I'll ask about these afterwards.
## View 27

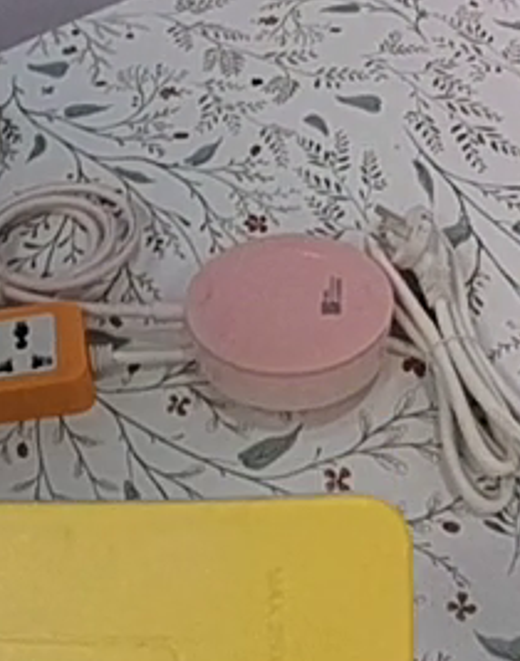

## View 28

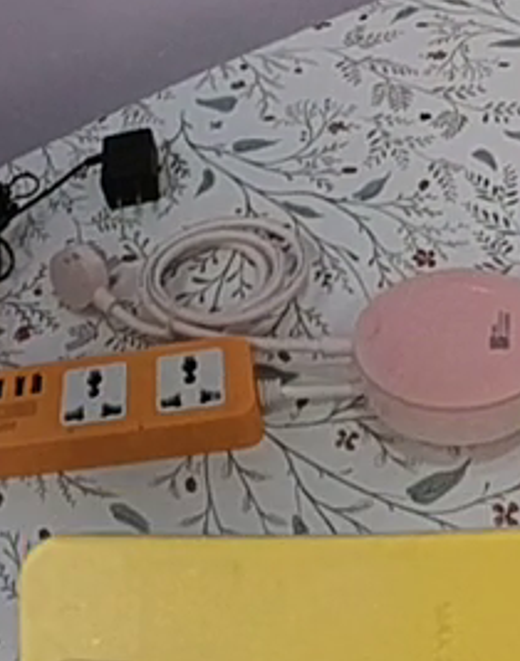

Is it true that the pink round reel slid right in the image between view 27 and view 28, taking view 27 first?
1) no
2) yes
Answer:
2
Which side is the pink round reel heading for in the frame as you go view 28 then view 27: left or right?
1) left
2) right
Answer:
1
